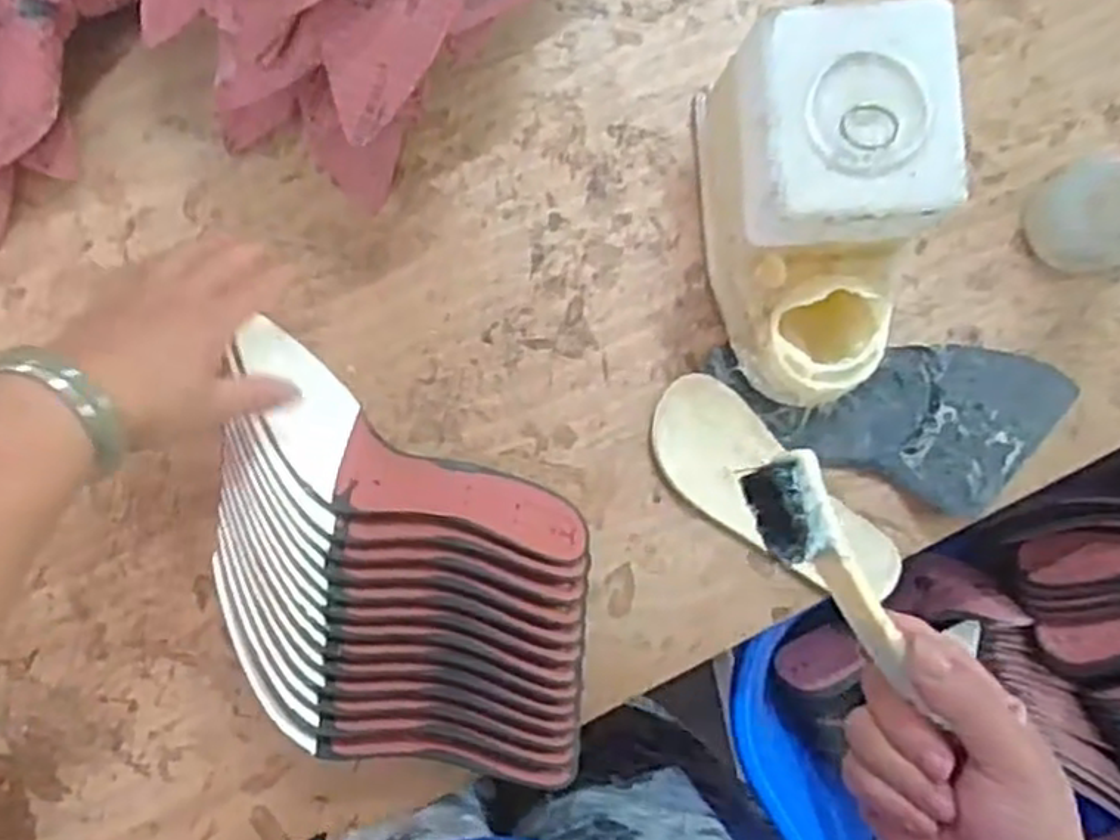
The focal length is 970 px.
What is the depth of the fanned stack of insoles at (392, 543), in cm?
57.5
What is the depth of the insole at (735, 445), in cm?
60.6
